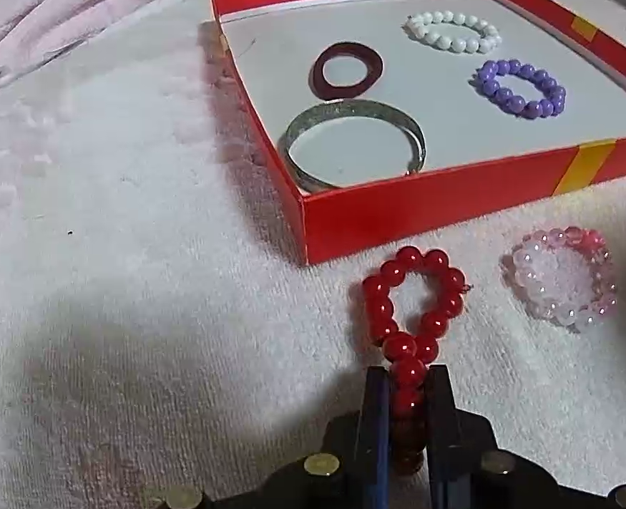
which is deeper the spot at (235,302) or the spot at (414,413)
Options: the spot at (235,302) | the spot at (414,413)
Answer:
the spot at (235,302)
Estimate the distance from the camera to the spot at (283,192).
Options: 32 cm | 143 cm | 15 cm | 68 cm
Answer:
15 cm
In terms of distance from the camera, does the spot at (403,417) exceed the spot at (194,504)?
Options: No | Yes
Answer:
Yes
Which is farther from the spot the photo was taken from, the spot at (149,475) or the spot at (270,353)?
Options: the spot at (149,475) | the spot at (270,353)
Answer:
the spot at (270,353)
